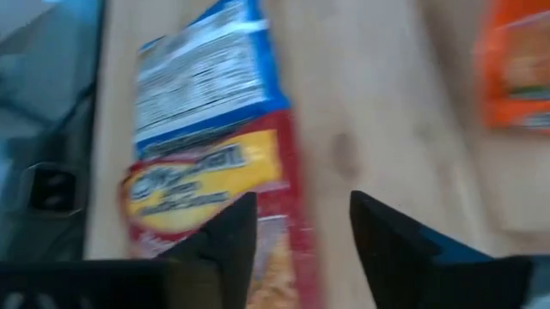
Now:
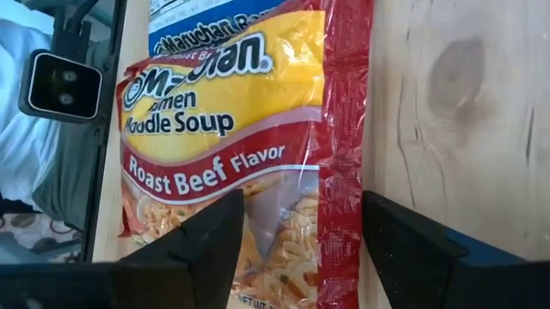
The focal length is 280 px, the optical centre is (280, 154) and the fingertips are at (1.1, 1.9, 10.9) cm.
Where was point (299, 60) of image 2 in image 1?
[264, 157]
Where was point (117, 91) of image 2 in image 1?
[117, 187]
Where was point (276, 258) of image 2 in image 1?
[267, 277]
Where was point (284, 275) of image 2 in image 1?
[273, 286]
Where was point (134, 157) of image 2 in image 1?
[150, 232]
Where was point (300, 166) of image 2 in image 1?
[273, 217]
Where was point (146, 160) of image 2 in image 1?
[164, 231]
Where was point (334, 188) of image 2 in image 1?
[295, 227]
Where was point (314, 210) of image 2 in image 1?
[285, 242]
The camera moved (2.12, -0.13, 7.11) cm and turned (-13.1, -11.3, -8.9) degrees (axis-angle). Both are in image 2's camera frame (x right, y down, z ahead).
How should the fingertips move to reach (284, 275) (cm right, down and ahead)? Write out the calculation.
In image 1: (273, 286)
Lens distortion: small
Corrected for the turn = (273, 286) rotated by (13.1, 11.3, 8.9) degrees = (313, 217)
Disparity in y = 217 - 275 = -58 px
Pixels from centre = 217 - 154 = 63 px
Depth = (focal length * move down - pixels from centre * move ahead) / disparity = (280 * (-0.13) - 63 * 7.11) / (-58) = (-36.4 - 447.93) / (-58) = -484.33 / (-58) = 8.4 cm
Right of the camera = (x - centre x) * depth / focal length = (284 - 280) * 8.4 / 280 = 0.1 cm
Down from the camera = (y - centre y) * depth / focal length = (275 - 154) * 8.4 / 280 = 3.6 cm
From the fingertips = (right, down, depth) - fingertips = (0.1, 3.6, 8.4) - (1.1, 1.9, 10.9) = (-1.0, 1.7, -2.5) cm
Between the fingers? maybe
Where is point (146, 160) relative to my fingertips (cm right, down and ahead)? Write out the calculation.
In image 1: (164, 231)
Lens distortion: small
Corrected for the turn = (164, 231) rotated by (13.1, 11.3, 8.9) degrees = (222, 150)
Disparity in x = 222 - 146 = 76 px
Pixels from centre = 222 - 280 = -58 px
Depth = (focal length * move right - pixels from centre * move ahead) / disparity = (280 * 2.12 - (-58) * 7.11) / 76 = (593.6 - (-412.38)) / 76 = 1005.98 / 76 = 13.2 cm
Right of the camera = (x - centre x) * depth / focal length = (146 - 280) * 13.2 / 280 = -6.3 cm
Down from the camera = (y - centre y) * depth / focal length = (160 - 154) * 13.2 / 280 = 0.3 cm
From the fingertips = (right, down, depth) - fingertips = (-6.3, 0.3, 13.2) - (1.1, 1.9, 10.9) = (-7.4, -1.6, 2.3) cm
Between the fingers? no
